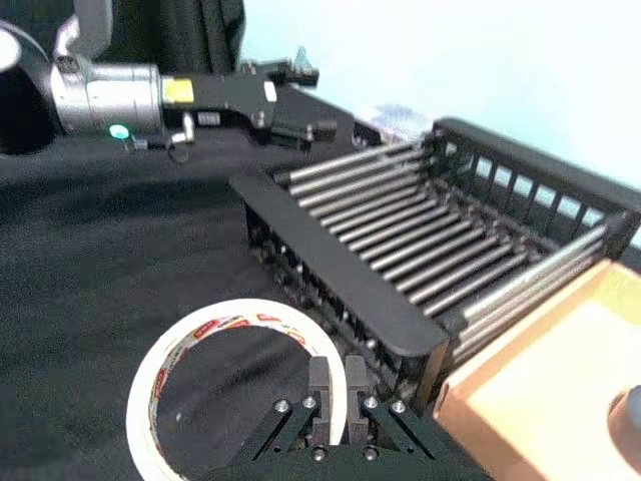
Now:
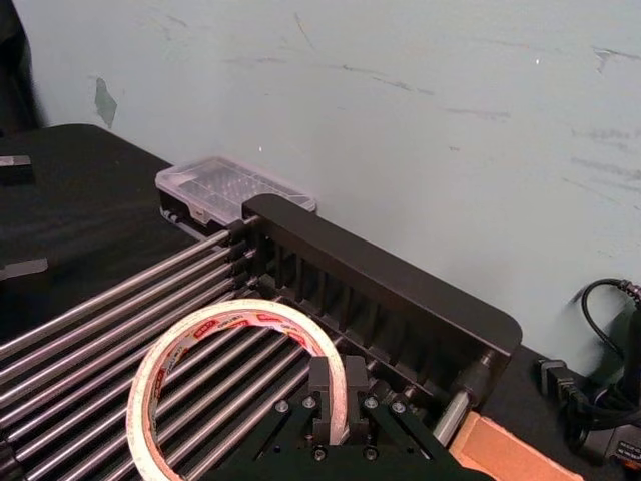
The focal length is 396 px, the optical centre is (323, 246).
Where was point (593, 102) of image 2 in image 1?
out of view
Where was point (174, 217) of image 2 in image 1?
[365, 143]
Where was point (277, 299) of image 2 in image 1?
[448, 195]
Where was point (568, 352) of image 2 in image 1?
out of view
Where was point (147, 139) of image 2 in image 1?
[332, 94]
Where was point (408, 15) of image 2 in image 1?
out of view
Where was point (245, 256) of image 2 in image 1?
[429, 161]
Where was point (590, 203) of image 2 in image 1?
out of view
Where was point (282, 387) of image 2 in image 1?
[455, 240]
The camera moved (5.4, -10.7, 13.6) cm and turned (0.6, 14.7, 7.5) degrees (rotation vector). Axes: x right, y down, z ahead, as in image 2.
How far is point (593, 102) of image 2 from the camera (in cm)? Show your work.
In image 1: out of view, so can't triangulate
Estimated depth ≈ 22.6 cm
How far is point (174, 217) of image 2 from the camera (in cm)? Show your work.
In image 1: (365, 143)
Lens distortion: small
Corrected for the turn = (365, 143) rotated by (-0.6, -14.7, -7.5) degrees = (249, 148)
Disparity in x = 249 − 174 = 75 px
Pixels from centre = 249 − 323 = -74 px
Depth = (focal length × move right − pixels from centre × move ahead) / disparity = (396 × 5.4 − (-74) × 13.6) / 75 = (2138.4 − (-1006.4)) / 75 = 3144.8 / 75 = 41.9 cm
